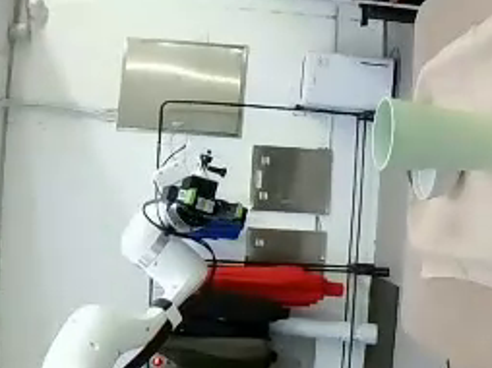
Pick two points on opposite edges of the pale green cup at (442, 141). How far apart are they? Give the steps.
Actual span ≈ 7.1 cm
Opposite edges: (442, 169), (444, 108)
Span in the image = √((444 − 442)² + (169 − 108)²) = 61 px
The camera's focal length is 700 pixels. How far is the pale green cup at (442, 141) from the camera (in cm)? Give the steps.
Depth = focal length × actual span / span in the image = 700 × 7.1 / 61 = 81.5 cm
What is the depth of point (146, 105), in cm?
429.0
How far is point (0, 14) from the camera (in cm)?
390.0
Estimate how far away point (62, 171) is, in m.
4.20
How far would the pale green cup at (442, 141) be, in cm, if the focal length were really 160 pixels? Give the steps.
Depth = focal length × actual span / span in the image = 160 × 7.1 / 61 = 18.6 cm
